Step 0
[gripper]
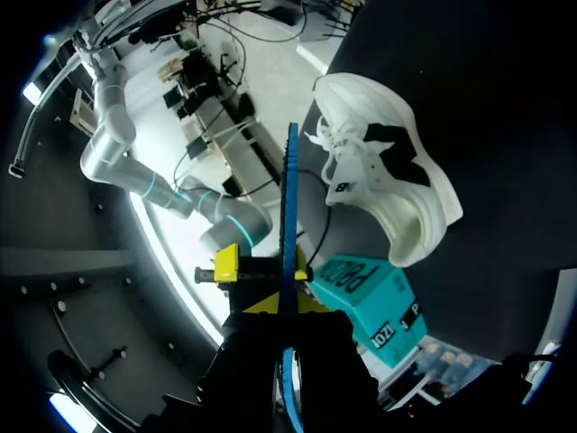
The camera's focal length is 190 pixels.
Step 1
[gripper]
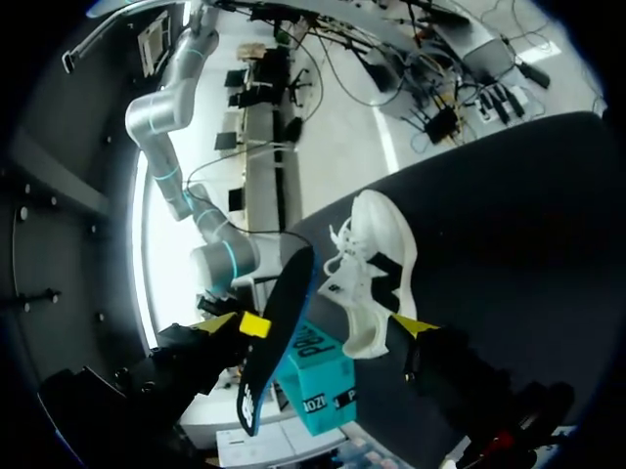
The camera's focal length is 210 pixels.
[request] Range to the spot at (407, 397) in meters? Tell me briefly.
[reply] The camera is 0.30m from the spot at (407, 397).
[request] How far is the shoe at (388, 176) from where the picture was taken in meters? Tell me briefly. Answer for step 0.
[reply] 0.18m, roughly.
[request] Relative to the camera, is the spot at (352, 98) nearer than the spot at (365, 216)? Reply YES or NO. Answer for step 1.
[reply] NO
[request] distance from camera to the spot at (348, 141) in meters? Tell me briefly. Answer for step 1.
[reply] About 1.68m from the camera.
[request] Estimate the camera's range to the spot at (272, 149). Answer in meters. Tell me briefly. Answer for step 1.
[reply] It's about 3.19m away.
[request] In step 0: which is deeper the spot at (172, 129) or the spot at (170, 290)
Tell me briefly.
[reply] Farther: the spot at (172, 129)
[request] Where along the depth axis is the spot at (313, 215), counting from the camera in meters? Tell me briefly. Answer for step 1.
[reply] It's roughly 0.67m from the lens.
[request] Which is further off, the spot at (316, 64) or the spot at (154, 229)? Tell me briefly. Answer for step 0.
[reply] The spot at (154, 229) is the farther one.
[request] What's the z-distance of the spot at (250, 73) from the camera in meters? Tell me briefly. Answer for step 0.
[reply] Close to 1.87m.
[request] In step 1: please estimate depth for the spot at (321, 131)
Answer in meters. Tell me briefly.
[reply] Roughly 2.12m.
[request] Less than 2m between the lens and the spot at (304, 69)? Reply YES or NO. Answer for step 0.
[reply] YES
